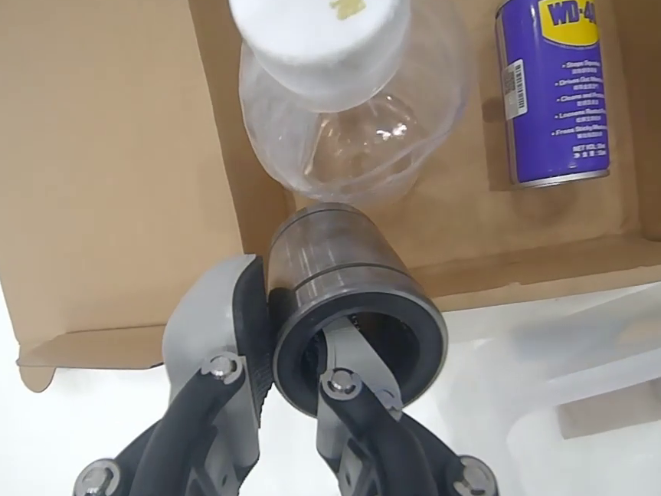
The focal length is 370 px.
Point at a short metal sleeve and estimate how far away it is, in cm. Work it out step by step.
Location: (337, 272)
Edge pixels: (269, 314), (428, 297)
Span in the image = sqrt((428 - 269)**2 + (314 - 297)**2) = 160 px
Physical span ~ 5.1 cm
Depth = focal length * physical span / span in the image = 370 * 5.1 / 160 = 11.8 cm
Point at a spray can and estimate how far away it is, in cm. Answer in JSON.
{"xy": [554, 87], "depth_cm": 16.0}
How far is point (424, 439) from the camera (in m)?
0.084
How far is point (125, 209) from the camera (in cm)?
23.0
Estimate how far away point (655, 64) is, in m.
0.159
